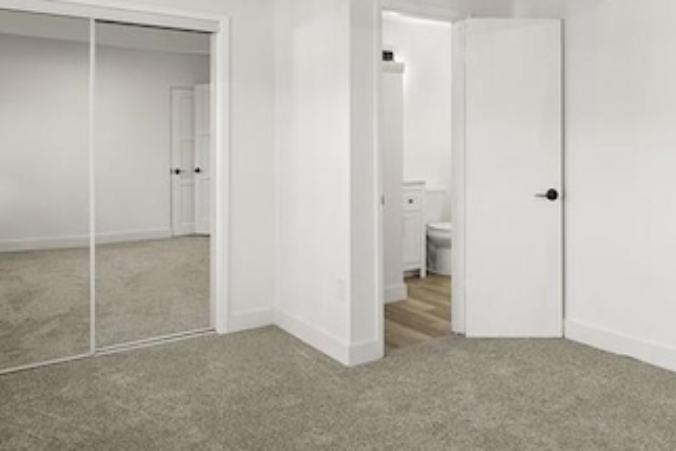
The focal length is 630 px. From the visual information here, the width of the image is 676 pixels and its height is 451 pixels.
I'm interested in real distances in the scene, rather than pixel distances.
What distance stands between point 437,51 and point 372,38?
3.13 m

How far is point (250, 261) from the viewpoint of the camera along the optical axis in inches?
179

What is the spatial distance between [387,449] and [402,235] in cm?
265

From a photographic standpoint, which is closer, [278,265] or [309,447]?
[309,447]

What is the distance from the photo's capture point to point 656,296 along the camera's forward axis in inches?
135

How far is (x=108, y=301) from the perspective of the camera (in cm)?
423

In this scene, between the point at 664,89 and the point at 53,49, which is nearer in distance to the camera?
the point at 664,89

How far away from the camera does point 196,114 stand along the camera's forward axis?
4351 mm

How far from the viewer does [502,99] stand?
3.93 metres

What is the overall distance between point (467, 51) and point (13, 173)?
274cm

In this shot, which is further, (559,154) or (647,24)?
(559,154)

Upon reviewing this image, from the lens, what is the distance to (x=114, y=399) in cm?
348

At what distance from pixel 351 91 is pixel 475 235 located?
127cm

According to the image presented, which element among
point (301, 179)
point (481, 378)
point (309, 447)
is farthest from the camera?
point (301, 179)

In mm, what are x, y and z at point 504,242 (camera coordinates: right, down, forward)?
(1092, 106, 4034)

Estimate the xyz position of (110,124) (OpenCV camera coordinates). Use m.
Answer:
(-1.34, -0.63, 4.09)

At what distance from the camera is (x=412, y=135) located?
258 inches

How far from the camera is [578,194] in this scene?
3870mm

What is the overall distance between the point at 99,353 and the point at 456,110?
2633 mm

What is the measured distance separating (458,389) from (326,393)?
26.3 inches

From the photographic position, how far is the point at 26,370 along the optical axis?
157 inches

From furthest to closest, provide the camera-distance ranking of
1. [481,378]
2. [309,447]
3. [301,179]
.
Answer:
[301,179] → [481,378] → [309,447]

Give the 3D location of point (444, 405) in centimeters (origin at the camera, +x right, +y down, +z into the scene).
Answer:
(53, 85, 313)
